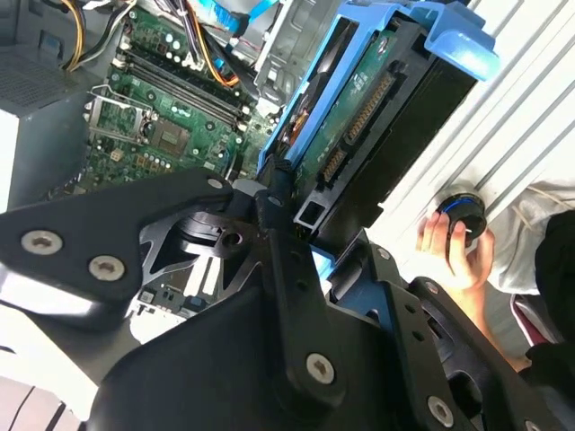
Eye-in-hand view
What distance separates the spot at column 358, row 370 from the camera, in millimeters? 75 millimeters
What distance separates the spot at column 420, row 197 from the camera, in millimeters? 499 millimeters
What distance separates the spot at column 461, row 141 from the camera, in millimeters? 455 millimeters
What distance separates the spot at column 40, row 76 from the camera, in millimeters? 357 millimeters
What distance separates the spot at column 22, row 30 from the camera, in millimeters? 390 millimeters
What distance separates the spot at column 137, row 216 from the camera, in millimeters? 83 millimeters
